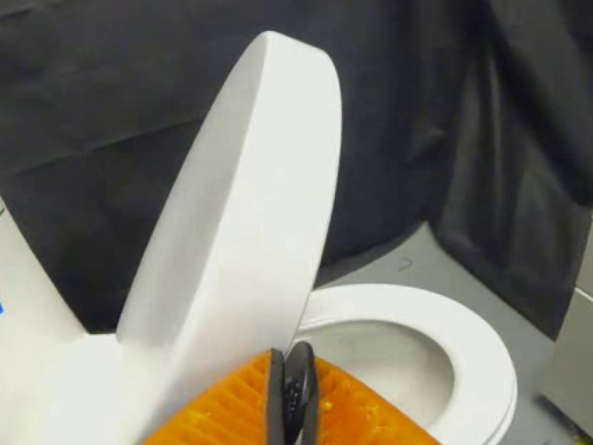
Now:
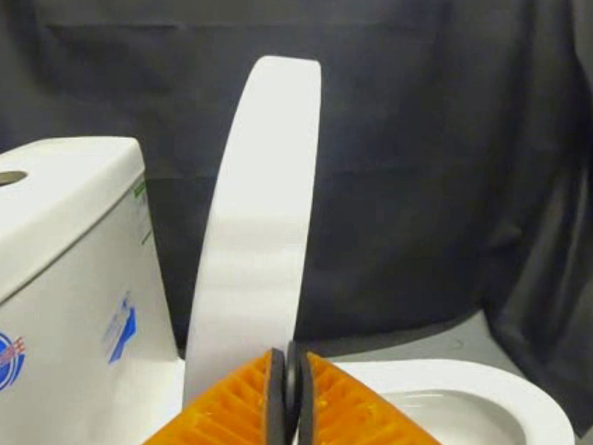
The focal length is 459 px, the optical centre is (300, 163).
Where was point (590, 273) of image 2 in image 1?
[524, 163]
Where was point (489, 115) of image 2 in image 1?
[376, 25]
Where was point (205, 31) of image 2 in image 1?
[62, 6]
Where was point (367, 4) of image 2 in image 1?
out of view
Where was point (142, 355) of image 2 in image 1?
[24, 334]
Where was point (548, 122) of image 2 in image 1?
[441, 21]
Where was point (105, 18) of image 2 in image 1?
out of view
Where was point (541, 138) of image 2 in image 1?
[438, 37]
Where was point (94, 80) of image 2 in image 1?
out of view
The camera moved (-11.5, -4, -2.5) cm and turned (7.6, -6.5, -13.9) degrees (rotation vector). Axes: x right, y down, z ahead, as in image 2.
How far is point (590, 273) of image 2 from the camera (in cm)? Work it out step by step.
Match in image 1: (524, 163)
Lens distortion: too large to triangulate
Depth: about 101.7 cm
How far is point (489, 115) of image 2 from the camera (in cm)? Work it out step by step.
Match in image 1: (376, 25)
Lens distortion: too large to triangulate
Depth: about 117.6 cm
